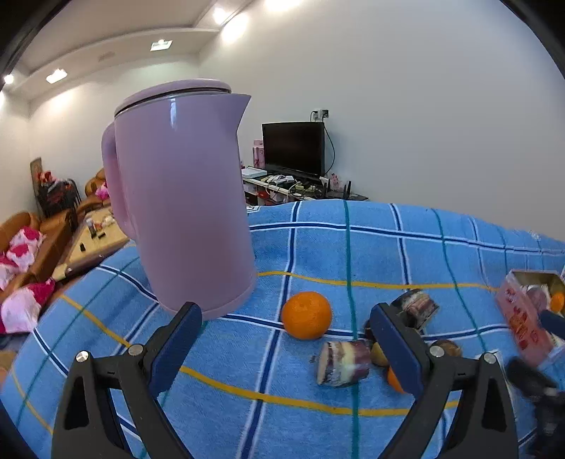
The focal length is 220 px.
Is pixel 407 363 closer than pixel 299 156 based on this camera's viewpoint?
Yes

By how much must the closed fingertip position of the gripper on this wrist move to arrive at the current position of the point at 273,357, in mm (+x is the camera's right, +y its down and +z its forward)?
(-10, 66, 42)

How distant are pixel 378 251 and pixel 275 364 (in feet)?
0.633

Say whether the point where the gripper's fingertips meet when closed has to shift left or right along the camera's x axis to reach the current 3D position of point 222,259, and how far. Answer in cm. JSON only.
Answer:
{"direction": "left", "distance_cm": 5.9}

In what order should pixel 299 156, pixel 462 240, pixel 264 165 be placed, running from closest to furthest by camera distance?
pixel 462 240 < pixel 299 156 < pixel 264 165

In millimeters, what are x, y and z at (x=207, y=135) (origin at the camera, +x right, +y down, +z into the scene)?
(-61, -85, 148)

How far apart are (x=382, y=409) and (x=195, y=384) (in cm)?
15.5

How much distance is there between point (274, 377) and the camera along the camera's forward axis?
15.5 cm

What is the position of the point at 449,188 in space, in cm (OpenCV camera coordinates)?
(99.5, -33.5, 100.1)

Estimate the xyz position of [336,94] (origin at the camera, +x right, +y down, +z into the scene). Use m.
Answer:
(0.400, -1.158, 1.360)

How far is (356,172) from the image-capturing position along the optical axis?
1.535m

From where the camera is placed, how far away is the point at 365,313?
0.213 m

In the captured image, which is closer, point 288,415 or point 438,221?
point 288,415

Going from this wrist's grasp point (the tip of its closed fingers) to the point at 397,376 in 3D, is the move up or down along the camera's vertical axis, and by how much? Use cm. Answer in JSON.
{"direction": "down", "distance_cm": 2.2}

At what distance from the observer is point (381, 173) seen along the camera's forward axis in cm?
137.1

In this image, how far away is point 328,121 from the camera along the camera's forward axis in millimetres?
1542

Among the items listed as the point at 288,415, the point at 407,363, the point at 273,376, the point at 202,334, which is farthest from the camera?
the point at 202,334

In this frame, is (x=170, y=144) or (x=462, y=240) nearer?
(x=170, y=144)

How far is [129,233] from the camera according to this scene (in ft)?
0.609

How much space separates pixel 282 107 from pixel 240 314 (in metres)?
2.177

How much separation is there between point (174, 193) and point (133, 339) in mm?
162

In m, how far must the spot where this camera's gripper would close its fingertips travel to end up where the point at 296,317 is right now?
0.062

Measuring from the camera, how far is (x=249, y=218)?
34.2cm

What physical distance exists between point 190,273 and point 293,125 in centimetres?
181.8

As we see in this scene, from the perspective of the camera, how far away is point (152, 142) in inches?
5.02

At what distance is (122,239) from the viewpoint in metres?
1.042

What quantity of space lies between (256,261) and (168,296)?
13.5 cm
